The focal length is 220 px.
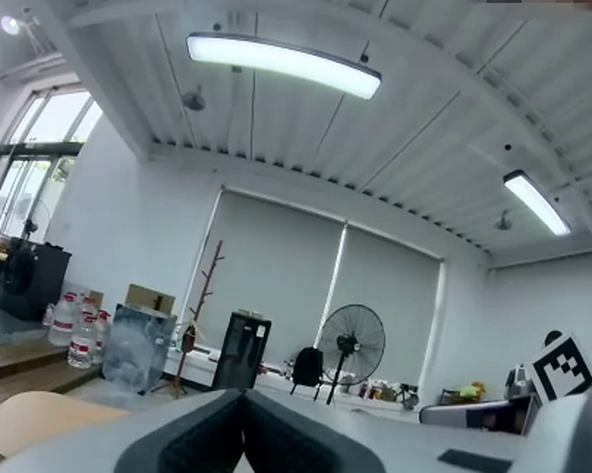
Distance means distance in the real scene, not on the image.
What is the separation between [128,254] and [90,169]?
1.610 m

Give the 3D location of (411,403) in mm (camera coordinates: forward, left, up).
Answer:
(2546, -1770, -2224)

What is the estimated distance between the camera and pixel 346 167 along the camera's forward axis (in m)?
2.733

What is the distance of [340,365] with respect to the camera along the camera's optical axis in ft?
6.644

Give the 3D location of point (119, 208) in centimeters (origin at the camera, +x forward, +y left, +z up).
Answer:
(240.3, 229.9, 47.8)

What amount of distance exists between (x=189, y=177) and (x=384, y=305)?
3227 millimetres

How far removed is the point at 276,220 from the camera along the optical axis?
3.054 m

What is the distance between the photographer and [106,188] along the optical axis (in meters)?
2.433

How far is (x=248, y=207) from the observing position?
301.9 centimetres

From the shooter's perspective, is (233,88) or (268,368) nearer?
(233,88)

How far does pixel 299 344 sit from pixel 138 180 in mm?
3122

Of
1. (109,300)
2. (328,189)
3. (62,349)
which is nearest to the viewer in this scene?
(62,349)

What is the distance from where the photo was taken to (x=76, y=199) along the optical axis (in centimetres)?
227.3

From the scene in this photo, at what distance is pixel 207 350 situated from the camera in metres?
2.344

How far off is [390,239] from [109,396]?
157.31 inches

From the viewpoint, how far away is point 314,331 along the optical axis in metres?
2.753

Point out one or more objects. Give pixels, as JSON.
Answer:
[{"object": "tabletop", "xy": [47, 421]}]

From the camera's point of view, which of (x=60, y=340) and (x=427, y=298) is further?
(x=427, y=298)
